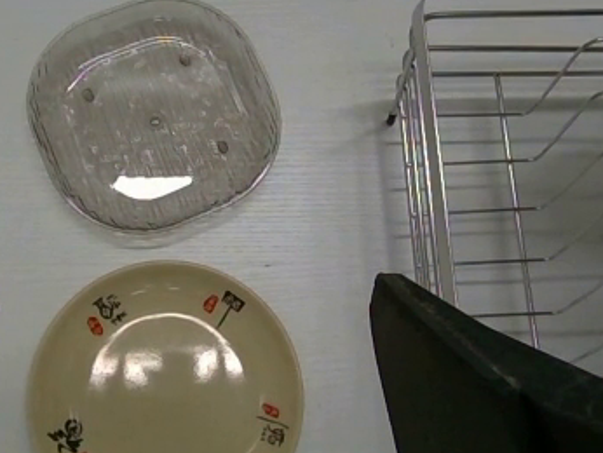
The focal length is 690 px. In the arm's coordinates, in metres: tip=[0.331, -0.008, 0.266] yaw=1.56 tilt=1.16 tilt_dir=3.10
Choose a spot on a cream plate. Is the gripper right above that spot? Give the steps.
Cream plate: pixel (166, 385)
Spot straight below the gripper: (162, 360)
Offset right in the image ~ 0.002 m
Offset up in the image ~ -0.015 m
Image right, in the arm's axes = (cos(yaw), sin(yaw)) = (cos(1.56), sin(1.56)) = (0.011, 1.000)
Image up, in the arm's axes = (-sin(yaw), cos(yaw)) = (-1.000, 0.011)
Move = offset right * image right + offset up * image up = 0.002 * (0.011, 1.000) + (-0.015) * (-1.000, 0.011) = (0.015, 0.002) m
Target = tip + move = (0.331, -0.008) + (0.015, 0.002) = (0.346, -0.006) m
Distance to move = sqrt(0.015**2 + 0.002**2) = 0.015 m
Lined up (within 0.02 m)? 0.015 < 0.02, so yes
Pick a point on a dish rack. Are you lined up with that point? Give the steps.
Dish rack: pixel (591, 216)
Spot straight below the gripper: (162, 360)
Offset right in the image ~ 0.268 m
Offset up in the image ~ 0.089 m
Image right, in the arm's axes = (cos(yaw), sin(yaw)) = (cos(1.56), sin(1.56)) = (0.011, 1.000)
Image up, in the arm's axes = (-sin(yaw), cos(yaw)) = (-1.000, 0.011)
Move = offset right * image right + offset up * image up = 0.268 * (0.011, 1.000) + 0.089 * (-1.000, 0.011) = (-0.086, 0.269) m
Target = tip + move = (0.331, -0.008) + (-0.086, 0.269) = (0.245, 0.261) m
Distance to move = sqrt((-0.086)**2 + 0.269**2) = 0.282 m
Lined up (within 0.02 m)? 0.282 >= 0.02, so no
